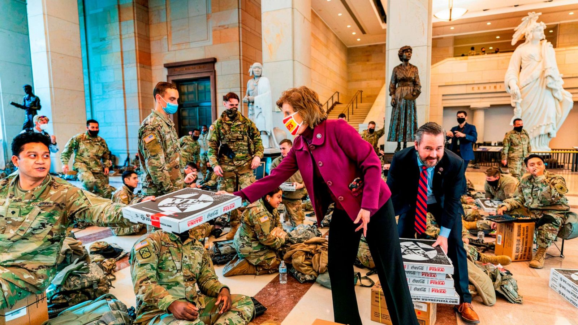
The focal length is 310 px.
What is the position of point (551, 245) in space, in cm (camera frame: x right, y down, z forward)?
(325, 103, 380)

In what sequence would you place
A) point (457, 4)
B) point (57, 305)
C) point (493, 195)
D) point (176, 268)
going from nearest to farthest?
point (176, 268)
point (57, 305)
point (493, 195)
point (457, 4)

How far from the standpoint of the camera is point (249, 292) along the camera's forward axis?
2756 millimetres

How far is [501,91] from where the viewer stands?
1304 cm

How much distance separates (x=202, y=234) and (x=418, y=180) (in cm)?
234

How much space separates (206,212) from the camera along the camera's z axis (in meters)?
1.65

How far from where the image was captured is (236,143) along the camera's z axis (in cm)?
411

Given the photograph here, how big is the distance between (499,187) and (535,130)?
23.0 feet

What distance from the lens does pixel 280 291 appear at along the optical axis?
2.76m

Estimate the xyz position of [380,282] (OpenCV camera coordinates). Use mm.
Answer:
(540, 704, 1801)

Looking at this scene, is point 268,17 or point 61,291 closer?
point 61,291

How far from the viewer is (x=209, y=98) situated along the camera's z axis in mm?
11500

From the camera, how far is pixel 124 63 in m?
11.6

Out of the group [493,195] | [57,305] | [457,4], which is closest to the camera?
[57,305]

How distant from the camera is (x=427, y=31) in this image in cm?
688

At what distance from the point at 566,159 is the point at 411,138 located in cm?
1006

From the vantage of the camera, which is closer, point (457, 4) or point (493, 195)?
point (493, 195)

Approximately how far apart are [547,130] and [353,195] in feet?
39.3

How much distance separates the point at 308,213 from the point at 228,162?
201 cm

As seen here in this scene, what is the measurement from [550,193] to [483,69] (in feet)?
39.8

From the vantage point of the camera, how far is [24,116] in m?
9.19

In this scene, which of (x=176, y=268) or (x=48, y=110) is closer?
(x=176, y=268)

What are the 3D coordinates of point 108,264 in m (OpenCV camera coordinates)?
(-1.87, 1.05, 3.17)
